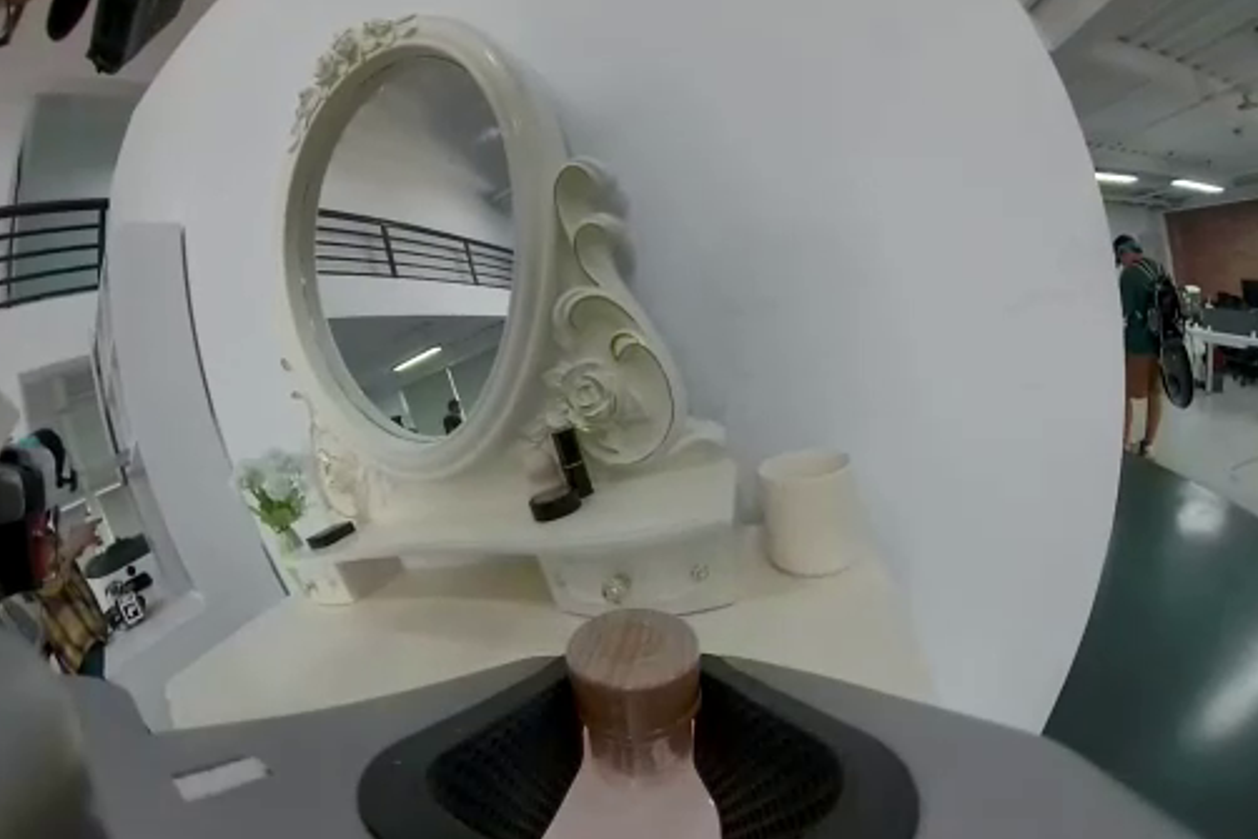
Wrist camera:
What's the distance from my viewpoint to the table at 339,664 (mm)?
The depth of the table at 339,664 is 339mm.
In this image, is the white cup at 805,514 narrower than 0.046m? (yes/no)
No
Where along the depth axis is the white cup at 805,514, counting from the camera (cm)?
The camera is separated from the white cup at 805,514 by 29.8cm.
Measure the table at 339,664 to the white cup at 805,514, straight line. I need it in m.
Taking depth into account, the table at 339,664 and the white cup at 805,514 are 0.521m apart.
